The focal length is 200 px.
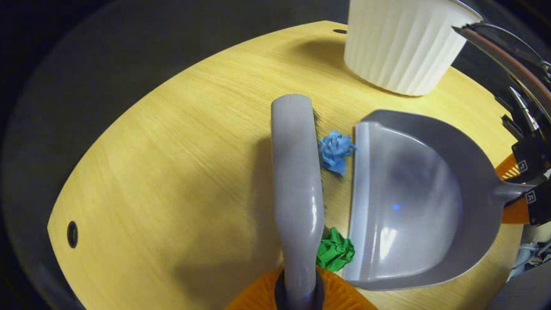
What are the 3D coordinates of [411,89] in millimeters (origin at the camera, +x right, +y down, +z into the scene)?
(212, -131, 247)

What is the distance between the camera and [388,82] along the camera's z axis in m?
0.26

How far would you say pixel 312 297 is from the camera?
0.265ft

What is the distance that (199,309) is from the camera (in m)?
0.12

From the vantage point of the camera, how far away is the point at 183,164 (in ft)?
0.69

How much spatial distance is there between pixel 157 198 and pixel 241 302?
167 millimetres

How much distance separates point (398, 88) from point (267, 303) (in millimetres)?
343

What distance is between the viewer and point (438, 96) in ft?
0.89

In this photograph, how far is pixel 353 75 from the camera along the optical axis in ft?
0.96

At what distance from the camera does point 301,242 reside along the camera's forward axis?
0.09 m

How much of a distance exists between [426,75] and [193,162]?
0.35 meters

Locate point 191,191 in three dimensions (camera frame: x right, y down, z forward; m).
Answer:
(-0.090, 0.041, 0.191)

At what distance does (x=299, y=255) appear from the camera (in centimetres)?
8.9

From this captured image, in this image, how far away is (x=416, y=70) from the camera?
21.0 centimetres

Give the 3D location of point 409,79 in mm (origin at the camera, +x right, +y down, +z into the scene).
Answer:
(196, -143, 229)
